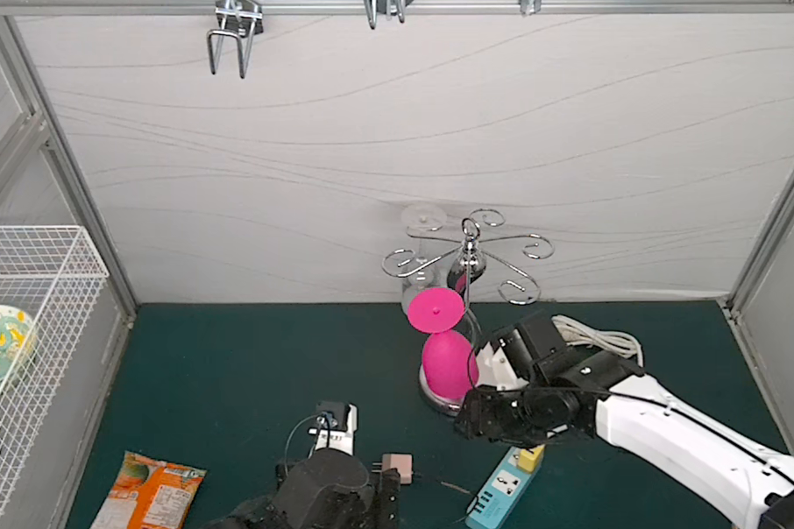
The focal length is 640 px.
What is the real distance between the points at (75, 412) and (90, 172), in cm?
40.2
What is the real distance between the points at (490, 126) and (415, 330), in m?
0.379
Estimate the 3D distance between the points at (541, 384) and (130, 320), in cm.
87.8
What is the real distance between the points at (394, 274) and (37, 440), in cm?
47.7
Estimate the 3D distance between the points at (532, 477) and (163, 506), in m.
0.550
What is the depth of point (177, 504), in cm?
94.4
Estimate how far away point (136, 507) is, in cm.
93.5
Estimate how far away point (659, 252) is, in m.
1.192
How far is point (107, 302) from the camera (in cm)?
122.6
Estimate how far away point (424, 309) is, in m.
0.852
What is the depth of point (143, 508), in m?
0.934
